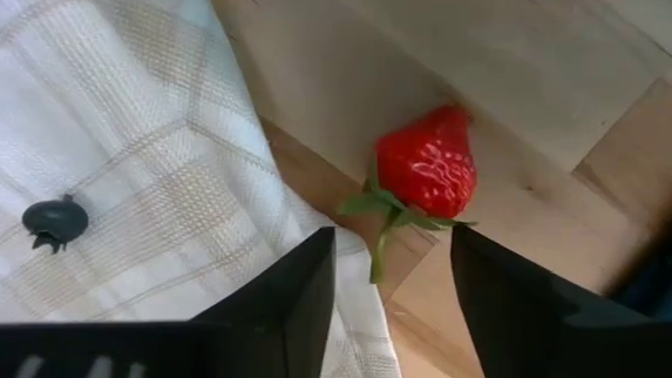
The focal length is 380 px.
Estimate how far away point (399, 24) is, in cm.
11.6
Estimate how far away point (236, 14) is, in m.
0.120
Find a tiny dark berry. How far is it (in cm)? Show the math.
Location: (52, 220)
Edge pixels: (47, 200), (66, 245)
Size in the image = sqrt((66 - 47)^2 + (245 - 200)^2) = 49 px
Real size: about 1.4 cm
Depth = focal length * real size / size in the image = 380 * 1.4 / 49 = 10.9 cm
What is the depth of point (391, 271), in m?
0.139
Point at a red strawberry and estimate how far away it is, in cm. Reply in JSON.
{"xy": [426, 166], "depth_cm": 9.8}
